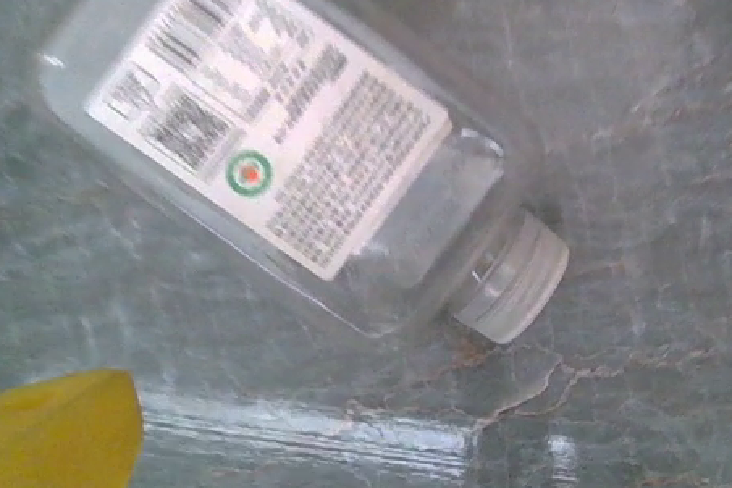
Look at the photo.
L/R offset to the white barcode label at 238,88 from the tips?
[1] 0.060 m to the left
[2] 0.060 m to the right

1

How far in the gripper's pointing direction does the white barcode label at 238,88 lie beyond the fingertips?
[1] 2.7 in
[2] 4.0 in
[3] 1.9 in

2

